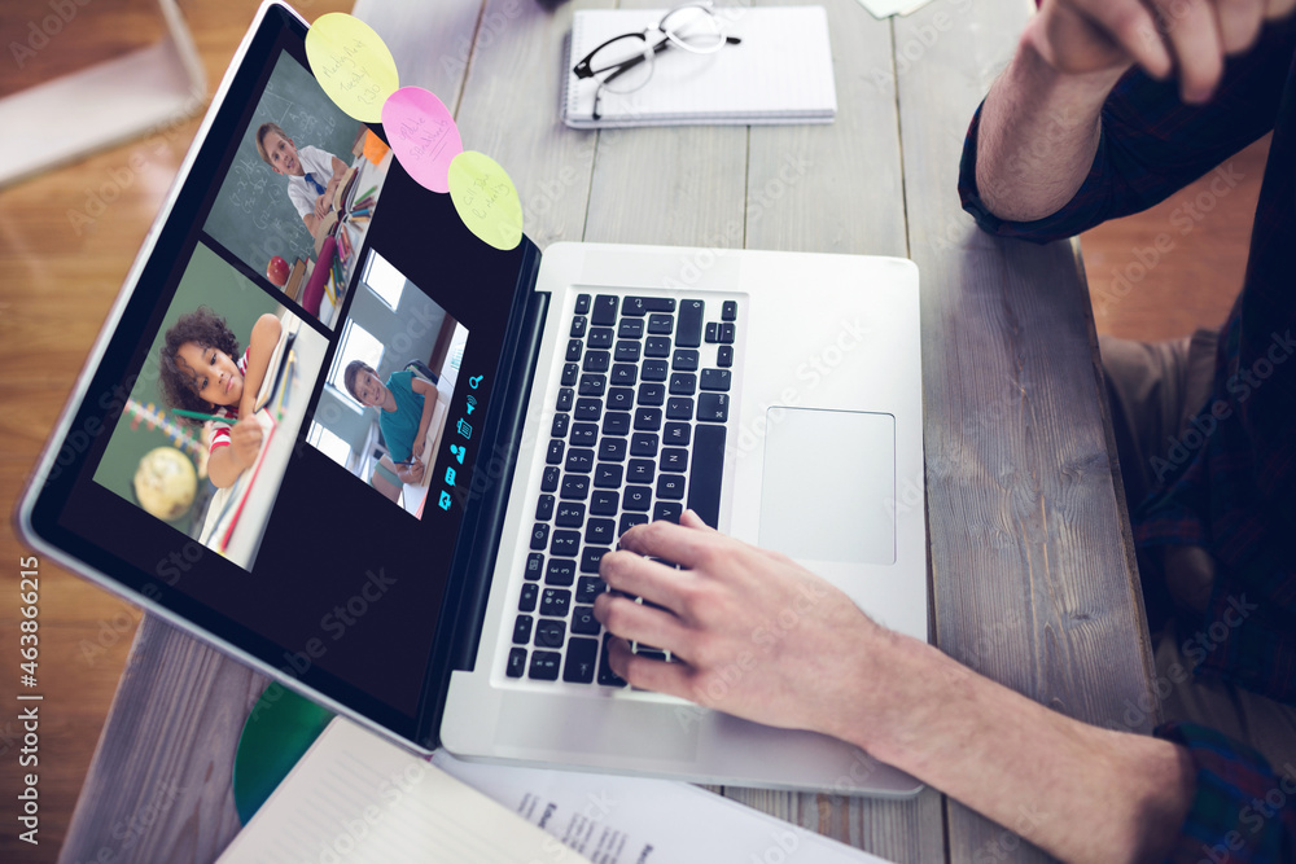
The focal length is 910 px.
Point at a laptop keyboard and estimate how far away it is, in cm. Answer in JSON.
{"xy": [618, 465], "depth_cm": 61.5}
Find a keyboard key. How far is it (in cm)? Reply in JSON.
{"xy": [706, 473], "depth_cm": 60.7}
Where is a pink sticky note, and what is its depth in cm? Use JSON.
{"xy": [421, 136], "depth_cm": 59.2}
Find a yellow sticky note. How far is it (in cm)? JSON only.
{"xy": [351, 65], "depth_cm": 55.1}
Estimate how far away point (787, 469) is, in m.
0.605
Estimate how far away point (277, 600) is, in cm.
46.6
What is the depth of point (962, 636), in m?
0.572
